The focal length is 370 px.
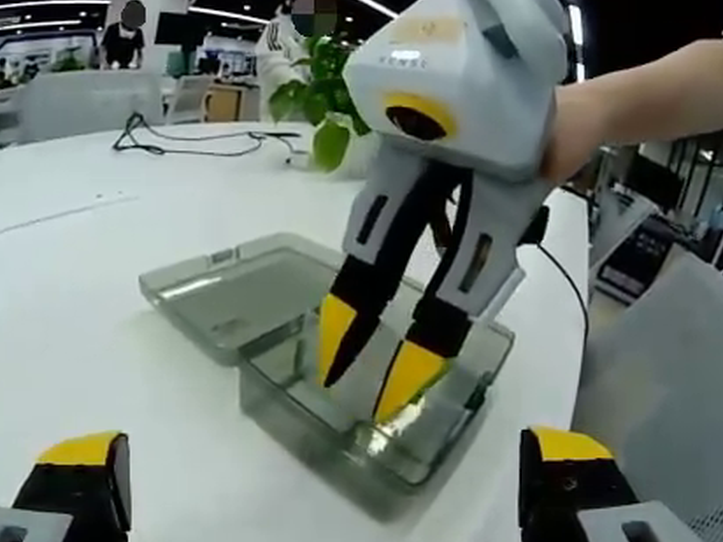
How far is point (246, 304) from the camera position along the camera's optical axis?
0.253 metres

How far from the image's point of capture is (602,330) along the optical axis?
0.355 meters

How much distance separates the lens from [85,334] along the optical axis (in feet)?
0.690

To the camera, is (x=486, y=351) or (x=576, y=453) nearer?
(x=576, y=453)

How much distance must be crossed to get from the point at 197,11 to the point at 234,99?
202.3 centimetres

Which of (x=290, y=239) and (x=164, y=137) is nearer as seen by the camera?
(x=290, y=239)

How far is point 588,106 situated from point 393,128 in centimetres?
11.5

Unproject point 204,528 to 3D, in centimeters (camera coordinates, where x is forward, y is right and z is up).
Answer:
(13.0, -6.9, -12.1)

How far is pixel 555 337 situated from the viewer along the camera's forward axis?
35.7 cm

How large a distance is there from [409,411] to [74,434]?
20.8 cm

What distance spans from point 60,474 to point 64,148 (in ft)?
2.990

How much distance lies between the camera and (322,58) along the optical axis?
65.5 centimetres

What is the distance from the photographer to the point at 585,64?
12.357 ft

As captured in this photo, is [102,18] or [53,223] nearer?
[53,223]

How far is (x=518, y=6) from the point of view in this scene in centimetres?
8.4

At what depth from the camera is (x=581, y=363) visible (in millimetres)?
338

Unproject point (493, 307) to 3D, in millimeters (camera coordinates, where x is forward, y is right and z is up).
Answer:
(150, 56, -15)
